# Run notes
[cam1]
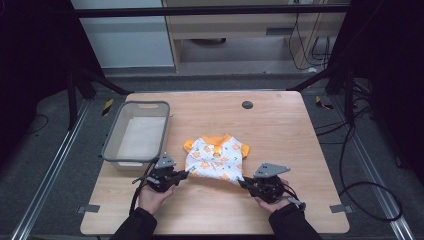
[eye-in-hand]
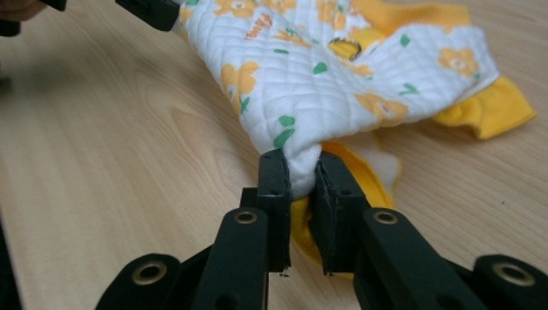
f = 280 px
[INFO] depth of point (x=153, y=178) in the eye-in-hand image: 7.2 inches.
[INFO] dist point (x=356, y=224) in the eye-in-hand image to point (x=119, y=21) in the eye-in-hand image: 13.6 inches.
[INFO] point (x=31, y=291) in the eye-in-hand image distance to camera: 5.8 inches.
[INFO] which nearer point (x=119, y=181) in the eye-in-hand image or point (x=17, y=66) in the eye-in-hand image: Point (x=119, y=181) in the eye-in-hand image.
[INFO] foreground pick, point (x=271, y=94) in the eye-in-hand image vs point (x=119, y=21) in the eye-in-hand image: Point (x=271, y=94) in the eye-in-hand image.
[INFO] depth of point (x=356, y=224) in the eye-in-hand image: 3.0 inches.
